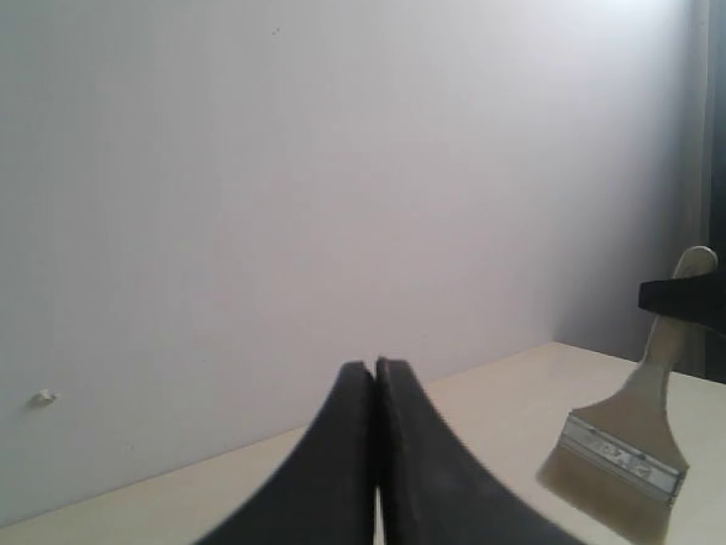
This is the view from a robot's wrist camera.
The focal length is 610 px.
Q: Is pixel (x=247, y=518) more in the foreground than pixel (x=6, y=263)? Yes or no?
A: yes
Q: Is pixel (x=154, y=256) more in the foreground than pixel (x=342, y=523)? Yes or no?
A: no
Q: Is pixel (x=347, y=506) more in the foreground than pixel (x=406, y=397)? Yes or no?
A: yes
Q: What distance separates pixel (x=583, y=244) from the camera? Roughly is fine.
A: about 1149 mm
